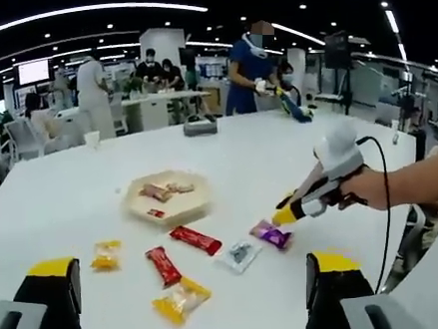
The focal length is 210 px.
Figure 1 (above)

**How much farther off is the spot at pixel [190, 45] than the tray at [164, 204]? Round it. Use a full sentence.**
Behind the tray at [164, 204], at a greater camera distance, sits the spot at pixel [190, 45], by 4.9 m.

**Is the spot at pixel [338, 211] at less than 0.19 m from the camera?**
No.

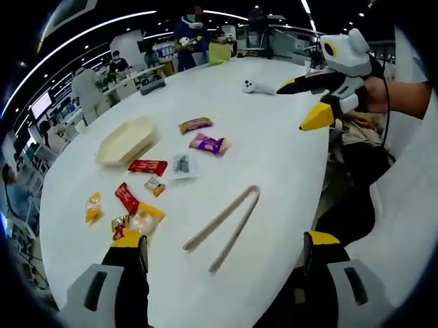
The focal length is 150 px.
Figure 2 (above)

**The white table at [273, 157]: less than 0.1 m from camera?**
No.

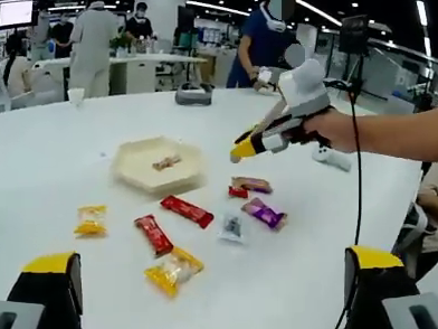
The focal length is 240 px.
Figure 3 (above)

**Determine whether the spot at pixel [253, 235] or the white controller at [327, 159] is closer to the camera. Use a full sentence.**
In the depth comparison of the spot at pixel [253, 235] and the white controller at [327, 159], the closer one is the spot at pixel [253, 235].

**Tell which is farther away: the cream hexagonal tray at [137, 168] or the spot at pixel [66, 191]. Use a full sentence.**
Comparing the cream hexagonal tray at [137, 168] with the spot at pixel [66, 191], the object at greater depth is the cream hexagonal tray at [137, 168].

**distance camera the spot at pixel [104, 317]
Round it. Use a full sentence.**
The spot at pixel [104, 317] sits 0.2 m from the camera.

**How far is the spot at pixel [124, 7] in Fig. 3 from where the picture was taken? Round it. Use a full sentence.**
The camera depth at the spot at pixel [124, 7] in Fig. 3 is 5.3 m.

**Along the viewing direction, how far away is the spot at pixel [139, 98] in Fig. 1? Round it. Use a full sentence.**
The spot at pixel [139, 98] in Fig. 1 has a depth from the camera of 3.0 m.

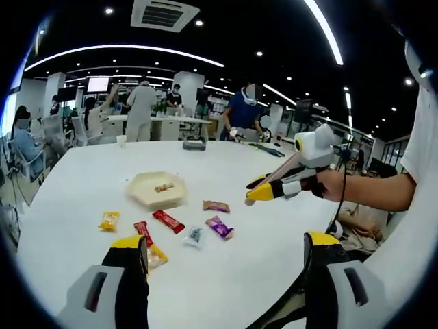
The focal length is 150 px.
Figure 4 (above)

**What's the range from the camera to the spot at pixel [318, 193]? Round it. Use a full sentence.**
The picture puts the spot at pixel [318, 193] at a depth of 0.3 m.

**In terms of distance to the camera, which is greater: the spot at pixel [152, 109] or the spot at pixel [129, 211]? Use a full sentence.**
Of the spot at pixel [152, 109] and the spot at pixel [129, 211], the one farther from the camera is the spot at pixel [152, 109].

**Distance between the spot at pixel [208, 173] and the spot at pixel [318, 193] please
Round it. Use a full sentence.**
The direct distance between the spot at pixel [208, 173] and the spot at pixel [318, 193] works out to 0.5 m.

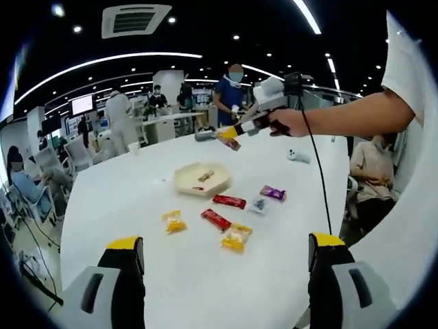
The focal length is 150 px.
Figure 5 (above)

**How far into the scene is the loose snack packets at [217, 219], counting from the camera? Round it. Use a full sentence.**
The loose snack packets at [217, 219] sit 0.3 m from the camera.

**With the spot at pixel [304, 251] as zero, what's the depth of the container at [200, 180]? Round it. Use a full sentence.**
The additional distance from the camera to the container at [200, 180], beyond the spot at pixel [304, 251], is 0.3 m.

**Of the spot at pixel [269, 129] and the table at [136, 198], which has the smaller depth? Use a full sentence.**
When the spot at pixel [269, 129] and the table at [136, 198] are compared by distance to the camera, the closer is the table at [136, 198].

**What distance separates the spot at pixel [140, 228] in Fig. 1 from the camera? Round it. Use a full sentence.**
Judging by eye, the spot at pixel [140, 228] in Fig. 1 is 0.4 m from the camera.

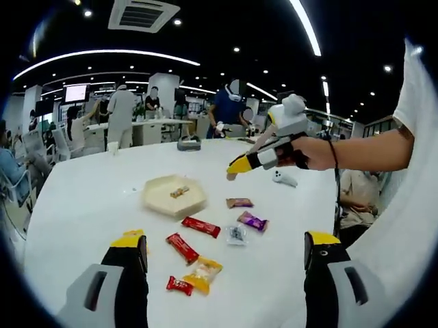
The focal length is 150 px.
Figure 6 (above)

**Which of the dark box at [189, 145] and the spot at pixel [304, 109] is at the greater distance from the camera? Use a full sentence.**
Comparing the dark box at [189, 145] with the spot at pixel [304, 109], the object at greater depth is the dark box at [189, 145].

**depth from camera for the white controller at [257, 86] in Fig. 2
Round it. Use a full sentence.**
The z-distance from the camera to the white controller at [257, 86] in Fig. 2 is 0.5 m.

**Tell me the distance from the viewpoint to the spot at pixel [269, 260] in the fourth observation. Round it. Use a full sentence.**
The z-distance from the camera to the spot at pixel [269, 260] in the fourth observation is 0.3 m.

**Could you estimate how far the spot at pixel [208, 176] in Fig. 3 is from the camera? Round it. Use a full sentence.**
The camera sees the spot at pixel [208, 176] in Fig. 3 at a depth of 0.5 m.

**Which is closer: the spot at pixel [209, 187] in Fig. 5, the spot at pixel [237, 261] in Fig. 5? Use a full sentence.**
Depth-wise, of the spot at pixel [209, 187] in Fig. 5 and the spot at pixel [237, 261] in Fig. 5, the nearer is the spot at pixel [237, 261] in Fig. 5.

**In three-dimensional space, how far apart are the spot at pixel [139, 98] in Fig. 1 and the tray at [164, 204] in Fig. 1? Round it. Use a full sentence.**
A straight line from the spot at pixel [139, 98] in Fig. 1 to the tray at [164, 204] in Fig. 1 would be 2.9 m long.

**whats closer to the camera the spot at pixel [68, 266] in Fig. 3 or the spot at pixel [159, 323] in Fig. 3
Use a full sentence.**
Depth-wise, of the spot at pixel [68, 266] in Fig. 3 and the spot at pixel [159, 323] in Fig. 3, the nearer is the spot at pixel [68, 266] in Fig. 3.

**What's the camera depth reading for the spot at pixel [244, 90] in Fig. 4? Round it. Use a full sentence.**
Measured from the camera, the spot at pixel [244, 90] in Fig. 4 is 1.5 m away.

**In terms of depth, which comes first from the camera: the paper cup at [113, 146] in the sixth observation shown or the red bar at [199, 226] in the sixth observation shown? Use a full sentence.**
Between the red bar at [199, 226] in the sixth observation shown and the paper cup at [113, 146] in the sixth observation shown, the nearer to the camera turns out to be the red bar.

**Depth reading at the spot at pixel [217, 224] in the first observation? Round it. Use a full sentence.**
The spot at pixel [217, 224] in the first observation lies at roughly 0.4 m from the camera.

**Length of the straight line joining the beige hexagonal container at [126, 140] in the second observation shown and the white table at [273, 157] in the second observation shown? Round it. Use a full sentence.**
The straight-line distance between the beige hexagonal container at [126, 140] in the second observation shown and the white table at [273, 157] in the second observation shown is 0.4 m.

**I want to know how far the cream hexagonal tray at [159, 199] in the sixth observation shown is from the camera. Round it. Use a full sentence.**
The range from the camera to the cream hexagonal tray at [159, 199] in the sixth observation shown is 0.4 m.

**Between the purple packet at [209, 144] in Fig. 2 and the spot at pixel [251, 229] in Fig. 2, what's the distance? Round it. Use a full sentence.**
The segment joining the purple packet at [209, 144] in Fig. 2 and the spot at pixel [251, 229] in Fig. 2 has a length of 0.2 m.

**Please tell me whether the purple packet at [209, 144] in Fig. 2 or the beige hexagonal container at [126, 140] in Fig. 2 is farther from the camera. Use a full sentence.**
Ranking the purple packet at [209, 144] in Fig. 2 and the beige hexagonal container at [126, 140] in Fig. 2 by depth, the farther comes out as the beige hexagonal container.

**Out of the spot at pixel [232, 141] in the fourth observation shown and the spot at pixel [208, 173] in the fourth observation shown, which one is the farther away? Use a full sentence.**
Between the spot at pixel [232, 141] in the fourth observation shown and the spot at pixel [208, 173] in the fourth observation shown, the more distant from the lens is the spot at pixel [232, 141] in the fourth observation shown.

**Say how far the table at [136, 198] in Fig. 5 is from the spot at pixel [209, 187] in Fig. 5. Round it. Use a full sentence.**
The spot at pixel [209, 187] in Fig. 5 lies at a distance from the table at [136, 198] in Fig. 5 of about 0.3 m.

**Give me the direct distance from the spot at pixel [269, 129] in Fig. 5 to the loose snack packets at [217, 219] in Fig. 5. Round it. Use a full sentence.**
Taking depth into account, the spot at pixel [269, 129] in Fig. 5 and the loose snack packets at [217, 219] in Fig. 5 are 1.3 m apart.

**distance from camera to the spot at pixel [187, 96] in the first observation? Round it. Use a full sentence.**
The camera is separated from the spot at pixel [187, 96] in the first observation by 3.3 m.

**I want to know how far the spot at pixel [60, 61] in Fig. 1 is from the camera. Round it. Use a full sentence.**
The range from the camera to the spot at pixel [60, 61] in Fig. 1 is 4.4 m.

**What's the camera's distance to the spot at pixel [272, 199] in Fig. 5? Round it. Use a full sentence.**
The picture puts the spot at pixel [272, 199] in Fig. 5 at a depth of 0.4 m.

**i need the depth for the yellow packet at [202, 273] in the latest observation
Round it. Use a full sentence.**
In camera coordinates, the yellow packet at [202, 273] in the latest observation has a depth of 0.2 m.

